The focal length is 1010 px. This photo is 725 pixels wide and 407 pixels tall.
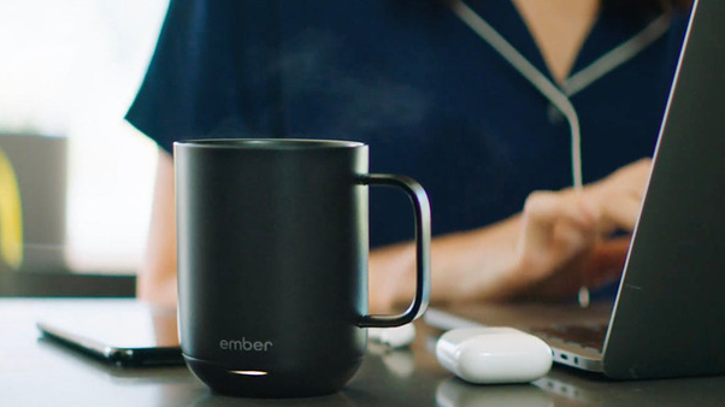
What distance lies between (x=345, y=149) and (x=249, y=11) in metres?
0.92

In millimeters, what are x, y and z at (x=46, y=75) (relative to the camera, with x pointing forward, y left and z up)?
(4184, 1325, 538)

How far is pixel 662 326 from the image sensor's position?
0.59 metres

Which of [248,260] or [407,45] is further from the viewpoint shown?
[407,45]

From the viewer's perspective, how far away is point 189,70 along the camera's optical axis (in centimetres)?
133

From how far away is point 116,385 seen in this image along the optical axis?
0.57m

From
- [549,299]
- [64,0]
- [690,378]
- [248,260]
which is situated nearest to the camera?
[248,260]

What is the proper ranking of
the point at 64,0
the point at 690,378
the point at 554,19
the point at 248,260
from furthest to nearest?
the point at 64,0
the point at 554,19
the point at 690,378
the point at 248,260

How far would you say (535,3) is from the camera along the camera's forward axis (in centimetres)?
149

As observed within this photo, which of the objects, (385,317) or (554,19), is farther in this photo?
(554,19)

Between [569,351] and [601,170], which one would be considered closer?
[569,351]

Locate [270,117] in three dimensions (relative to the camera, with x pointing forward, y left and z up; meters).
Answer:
(1.42, 0.13, 0.12)

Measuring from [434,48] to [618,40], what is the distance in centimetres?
27

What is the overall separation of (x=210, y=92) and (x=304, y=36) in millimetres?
157

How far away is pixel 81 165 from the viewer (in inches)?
163

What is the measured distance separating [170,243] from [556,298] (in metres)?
0.50

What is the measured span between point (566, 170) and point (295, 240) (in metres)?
0.98

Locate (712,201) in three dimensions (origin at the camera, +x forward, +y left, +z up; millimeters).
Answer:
(581, -200, 1)

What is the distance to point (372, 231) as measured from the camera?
141 centimetres

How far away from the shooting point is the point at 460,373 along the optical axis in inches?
23.6

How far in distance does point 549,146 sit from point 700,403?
898 millimetres

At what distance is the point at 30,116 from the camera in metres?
4.08

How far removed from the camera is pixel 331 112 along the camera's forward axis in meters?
1.40
